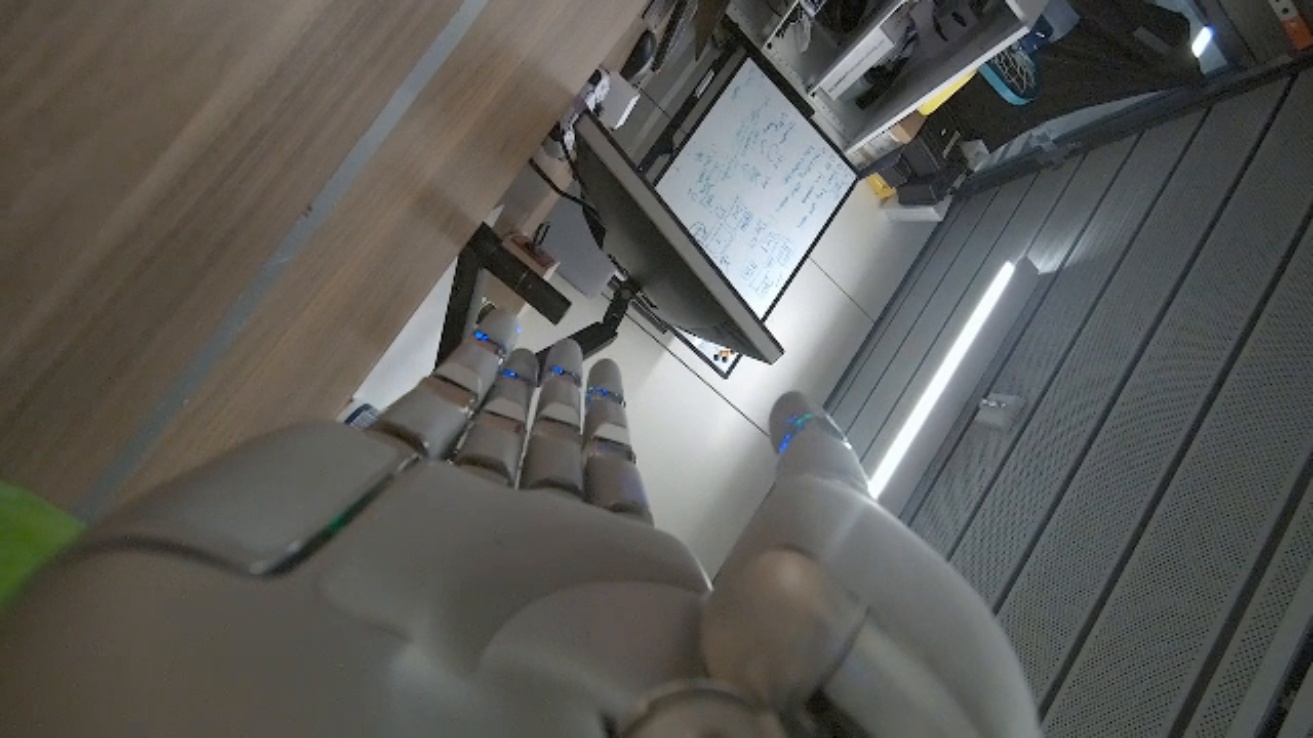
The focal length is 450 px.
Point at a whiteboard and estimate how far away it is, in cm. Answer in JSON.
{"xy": [753, 185], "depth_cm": 207.7}
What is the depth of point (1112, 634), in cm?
108.0
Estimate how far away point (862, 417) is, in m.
2.208
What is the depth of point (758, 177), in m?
2.081
